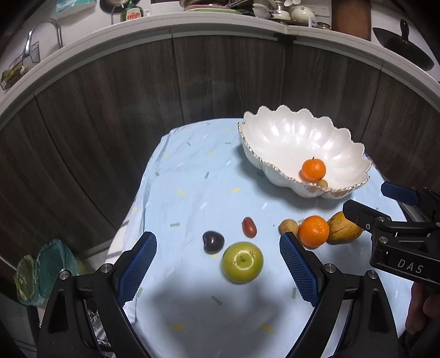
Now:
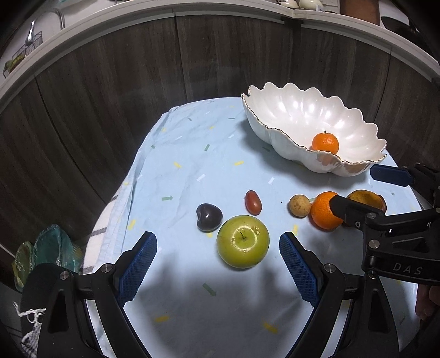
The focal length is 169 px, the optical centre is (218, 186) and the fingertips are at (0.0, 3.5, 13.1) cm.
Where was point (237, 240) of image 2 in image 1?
[238, 262]
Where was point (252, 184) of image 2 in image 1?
[248, 210]
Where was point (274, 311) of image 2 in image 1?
[270, 316]
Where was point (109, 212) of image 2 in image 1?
[123, 237]
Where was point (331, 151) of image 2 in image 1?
[318, 176]
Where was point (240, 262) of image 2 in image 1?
[240, 278]
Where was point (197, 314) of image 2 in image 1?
[208, 320]
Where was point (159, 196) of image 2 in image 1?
[168, 223]
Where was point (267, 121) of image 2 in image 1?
[260, 146]
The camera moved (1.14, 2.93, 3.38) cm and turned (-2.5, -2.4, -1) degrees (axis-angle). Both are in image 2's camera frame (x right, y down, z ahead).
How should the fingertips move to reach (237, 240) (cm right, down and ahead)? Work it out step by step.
In image 1: (238, 262)
Lens distortion: too large to triangulate
Depth by eye ≈ 13.3 cm
Right of the camera ≈ 1.6 cm
Down from the camera ≈ 4.4 cm
From the fingertips = (right, down, depth) - fingertips = (1.6, 4.4, 13.3) - (0.0, 3.5, 13.1) = (1.6, 0.9, 0.2) cm
Between the fingers? yes
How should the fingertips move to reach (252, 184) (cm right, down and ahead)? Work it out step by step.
In image 1: (248, 210)
Lens distortion: small
Corrected for the turn = (248, 210) rotated by (2.5, 2.4, 1) degrees = (255, 203)
Parallax in y = 203 - 184 = 19 px
Pixels from centre = 203 - 186 = 17 px
Depth = (focal length × move down - pixels from centre × move ahead) / parallax = (169 × 2.93 - 17 × 3.38) / 19 = (495.17 - 57.46) / 19 = 437.71 / 19 = 23.0 cm
Right of the camera = (x - centre x) × depth / focal length = (252 - 218) × 23.0 / 169 = 4.6 cm
Down from the camera = (y - centre y) × depth / focal length = (184 - 186) × 23.0 / 169 = -0.3 cm
From the fingertips = (right, down, depth) - fingertips = (4.6, -0.3, 23.0) - (0.0, 3.5, 13.1) = (4.6, -3.8, 9.9) cm
Between the fingers? no
